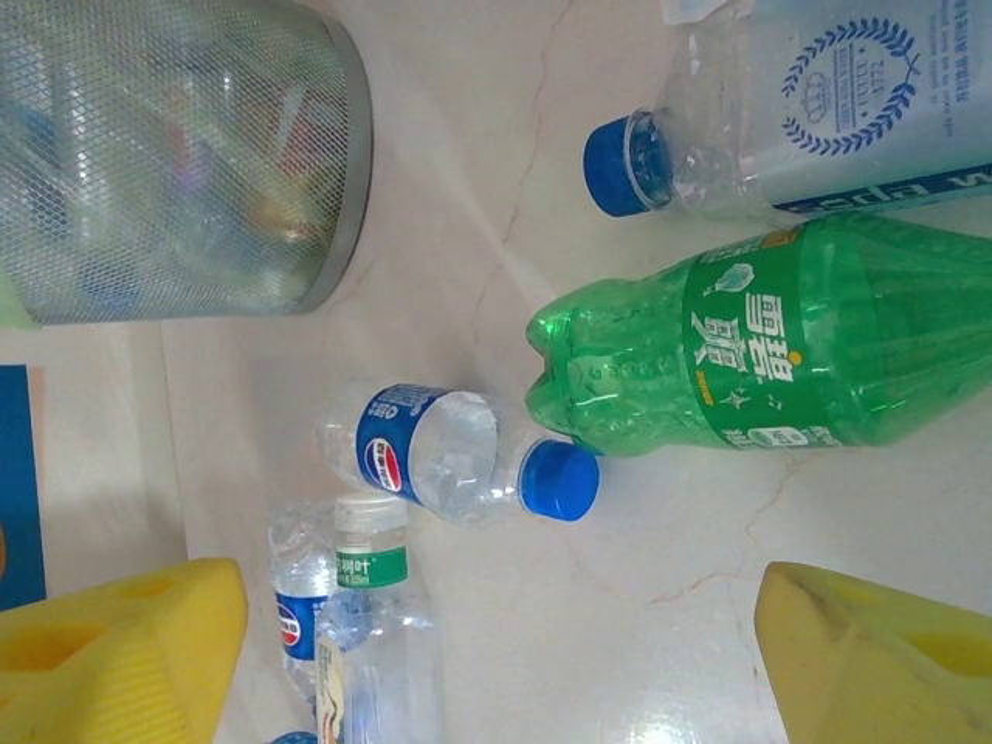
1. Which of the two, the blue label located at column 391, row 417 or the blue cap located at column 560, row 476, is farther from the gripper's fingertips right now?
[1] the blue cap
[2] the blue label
2
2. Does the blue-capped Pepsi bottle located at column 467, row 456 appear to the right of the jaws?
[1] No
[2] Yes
1
